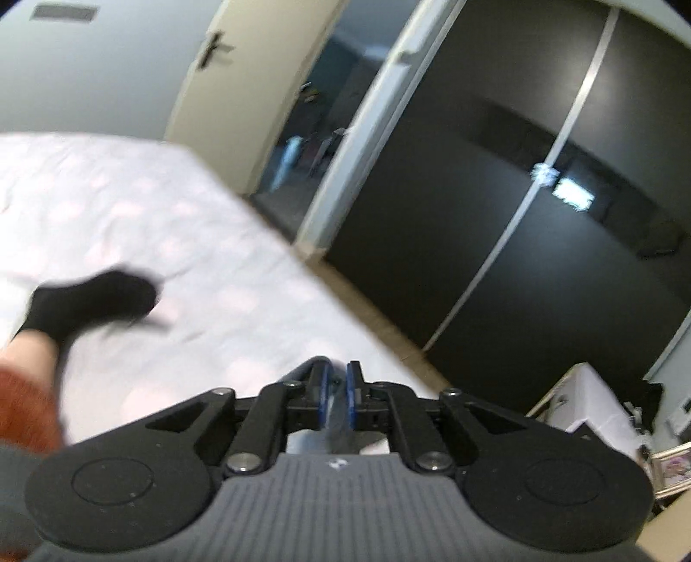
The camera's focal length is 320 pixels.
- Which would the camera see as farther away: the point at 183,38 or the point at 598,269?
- The point at 183,38.
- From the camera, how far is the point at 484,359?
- Roughly 1.32 m.
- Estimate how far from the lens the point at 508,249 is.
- Roughly 1.17 m.
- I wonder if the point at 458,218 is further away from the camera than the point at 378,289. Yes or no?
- No.
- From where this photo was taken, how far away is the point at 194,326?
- Roughly 0.44 m.
